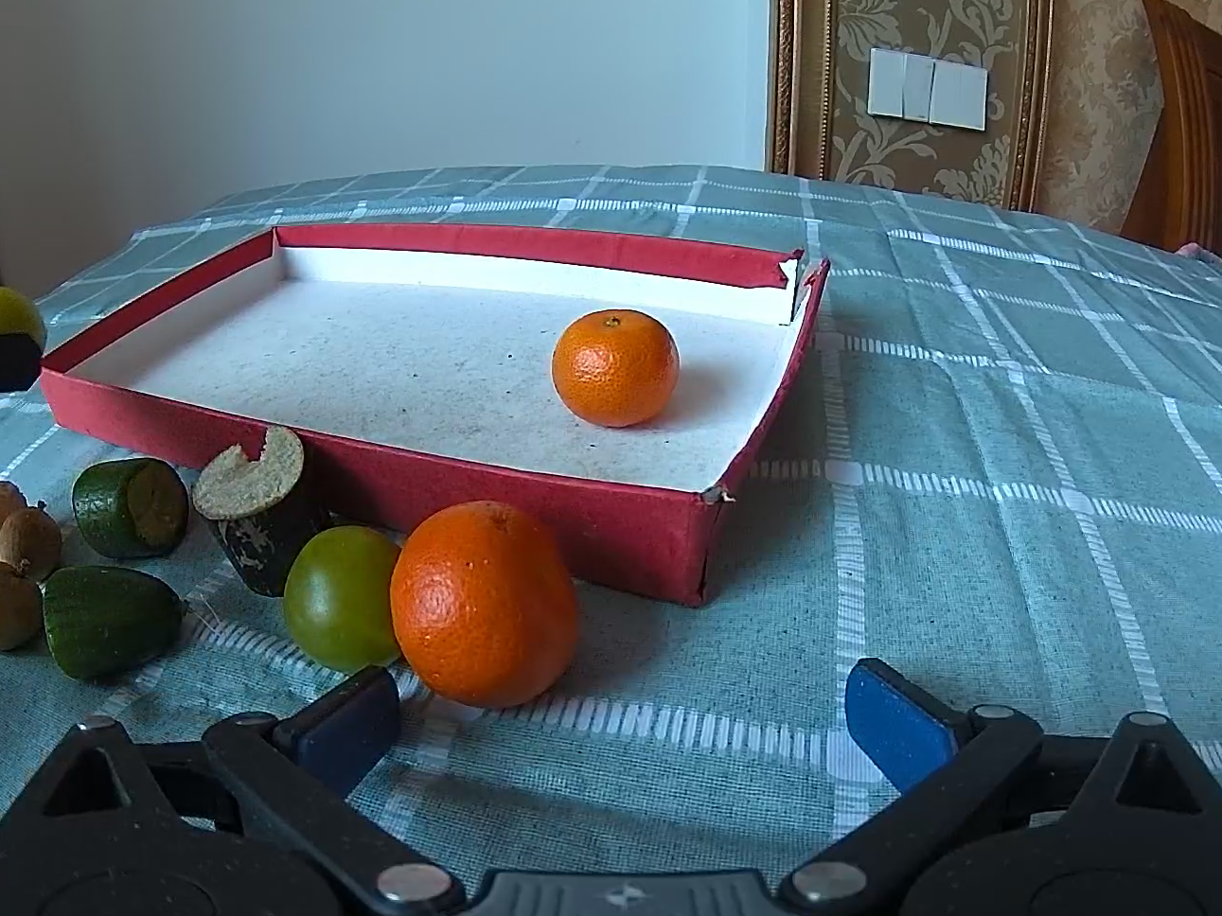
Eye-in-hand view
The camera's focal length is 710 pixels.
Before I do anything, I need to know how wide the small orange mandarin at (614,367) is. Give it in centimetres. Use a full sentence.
To fit around the small orange mandarin at (614,367), the fingers should spread 4.4 cm.
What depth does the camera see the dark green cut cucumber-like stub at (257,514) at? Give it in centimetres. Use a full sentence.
The camera is separated from the dark green cut cucumber-like stub at (257,514) by 16.5 cm.
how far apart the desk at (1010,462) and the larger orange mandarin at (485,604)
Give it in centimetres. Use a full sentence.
The estimated distance from the larger orange mandarin at (485,604) to the desk at (1010,462) is 19.5 cm.
